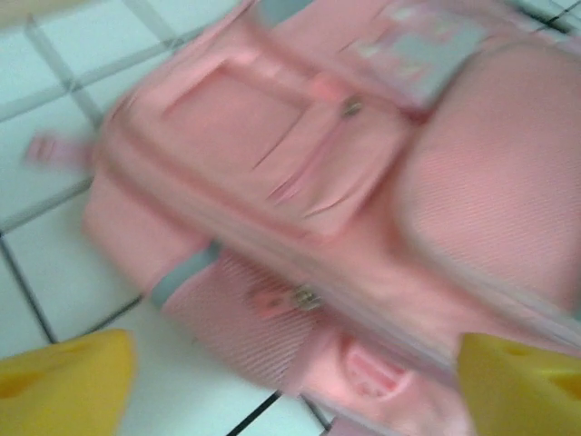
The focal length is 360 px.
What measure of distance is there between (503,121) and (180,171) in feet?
0.679

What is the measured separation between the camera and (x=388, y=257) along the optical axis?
18.2 cm

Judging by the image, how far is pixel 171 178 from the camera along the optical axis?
8.24 inches

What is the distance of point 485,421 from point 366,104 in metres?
0.206

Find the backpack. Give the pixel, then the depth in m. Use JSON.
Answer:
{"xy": [300, 182], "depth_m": 0.210}

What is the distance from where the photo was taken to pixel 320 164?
0.216 meters

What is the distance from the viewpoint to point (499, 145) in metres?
0.219

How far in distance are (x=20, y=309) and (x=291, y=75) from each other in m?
0.235

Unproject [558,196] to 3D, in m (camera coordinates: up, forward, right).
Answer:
(0.013, 0.199, 0.151)

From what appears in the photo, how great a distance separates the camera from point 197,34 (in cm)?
34.9

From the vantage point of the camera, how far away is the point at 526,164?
0.211 meters

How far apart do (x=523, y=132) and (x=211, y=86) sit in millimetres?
207

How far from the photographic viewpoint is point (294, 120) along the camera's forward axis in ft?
0.784

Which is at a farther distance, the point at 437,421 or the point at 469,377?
the point at 437,421

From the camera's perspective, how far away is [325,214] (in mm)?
200

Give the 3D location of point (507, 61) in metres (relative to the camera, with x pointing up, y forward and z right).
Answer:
(0.118, 0.265, 0.163)

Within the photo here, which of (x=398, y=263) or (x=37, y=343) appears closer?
(x=398, y=263)
